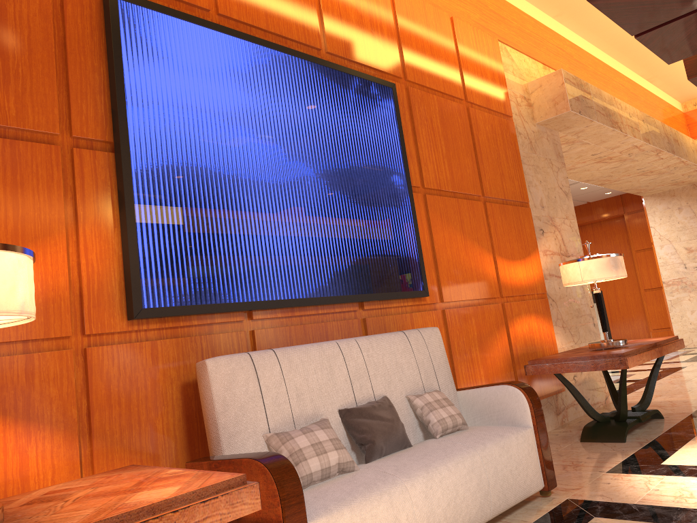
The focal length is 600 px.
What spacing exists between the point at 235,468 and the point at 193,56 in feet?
6.20

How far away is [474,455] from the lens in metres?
2.70

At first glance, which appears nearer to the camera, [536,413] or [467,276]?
[536,413]

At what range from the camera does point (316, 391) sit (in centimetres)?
268

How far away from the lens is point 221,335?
2.74m

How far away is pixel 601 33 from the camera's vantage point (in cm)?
741

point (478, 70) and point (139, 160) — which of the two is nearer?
point (139, 160)

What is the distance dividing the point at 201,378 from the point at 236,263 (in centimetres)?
61

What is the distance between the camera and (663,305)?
11903mm

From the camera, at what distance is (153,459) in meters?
2.39

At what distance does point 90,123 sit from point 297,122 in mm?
1146

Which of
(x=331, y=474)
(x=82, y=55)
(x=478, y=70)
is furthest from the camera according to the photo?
(x=478, y=70)

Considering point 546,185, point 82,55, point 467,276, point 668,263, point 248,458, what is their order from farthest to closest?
1. point 668,263
2. point 546,185
3. point 467,276
4. point 82,55
5. point 248,458

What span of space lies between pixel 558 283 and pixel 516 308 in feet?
3.14

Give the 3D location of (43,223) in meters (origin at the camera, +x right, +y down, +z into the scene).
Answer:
(-1.15, -0.05, 2.28)

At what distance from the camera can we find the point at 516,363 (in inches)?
180

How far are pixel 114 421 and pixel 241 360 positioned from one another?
527 millimetres

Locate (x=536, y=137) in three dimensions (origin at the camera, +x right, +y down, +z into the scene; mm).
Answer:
(1818, -961, 5828)

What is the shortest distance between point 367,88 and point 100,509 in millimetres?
2948

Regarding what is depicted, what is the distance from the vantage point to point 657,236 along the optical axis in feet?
35.4

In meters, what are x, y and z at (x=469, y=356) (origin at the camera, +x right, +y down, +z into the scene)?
(0.83, 0.82, 4.13)

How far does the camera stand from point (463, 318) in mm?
4180

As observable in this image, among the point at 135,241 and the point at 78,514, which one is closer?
the point at 78,514
